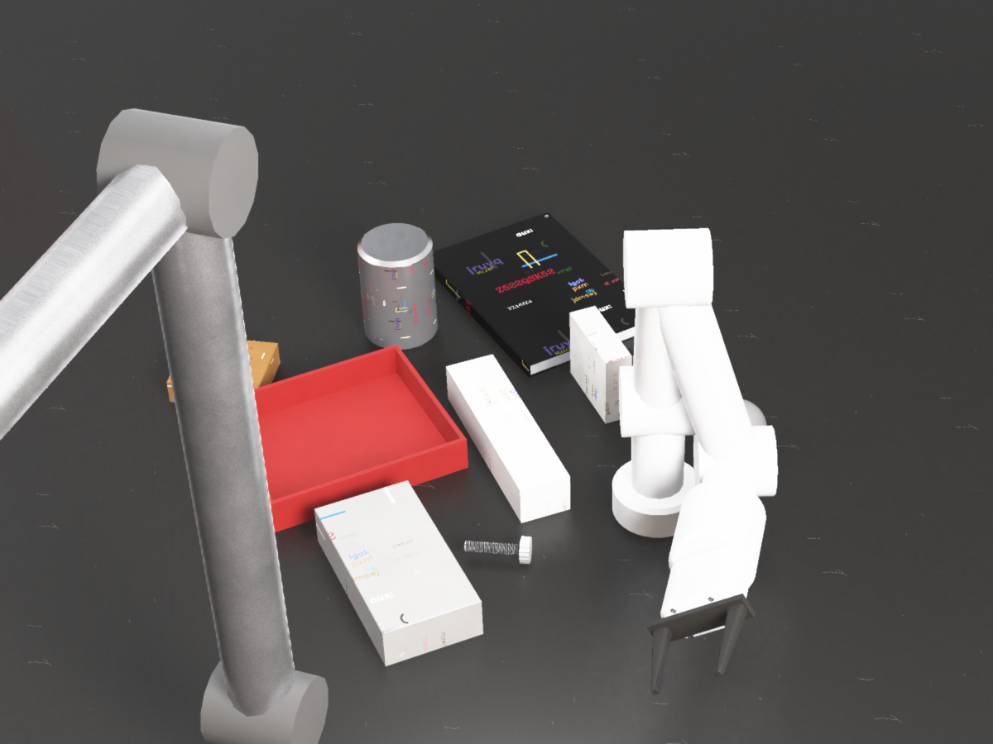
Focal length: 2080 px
How far is the tray at (352, 434) from the can at (397, 286) in m?
Answer: 0.16 m
Please tell me whether the tray at (352, 434) or pixel (330, 722) is farther from the camera.
Answer: The tray at (352, 434)
Under 3 m from the camera, the can at (397, 286)?
Answer: Yes
Looking at this photo, what's the depth of pixel (455, 680) in m?
Answer: 1.73 m
